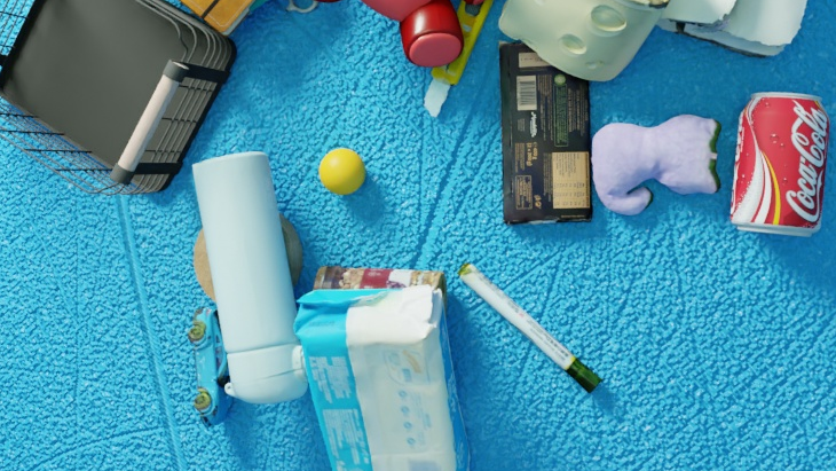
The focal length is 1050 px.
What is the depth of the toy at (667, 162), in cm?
84.0
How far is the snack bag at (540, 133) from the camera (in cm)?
87.1
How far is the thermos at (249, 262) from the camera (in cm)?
88.0
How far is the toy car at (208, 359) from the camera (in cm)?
92.7
